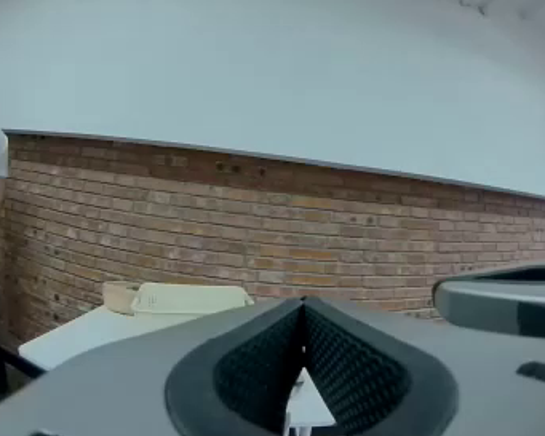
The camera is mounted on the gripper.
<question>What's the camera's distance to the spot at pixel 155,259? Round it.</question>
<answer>It's roughly 41 inches from the lens.</answer>
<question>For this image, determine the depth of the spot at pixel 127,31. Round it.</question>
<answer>Approximately 35 inches.</answer>
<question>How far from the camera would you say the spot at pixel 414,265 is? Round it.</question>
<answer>Approximately 42 inches.</answer>
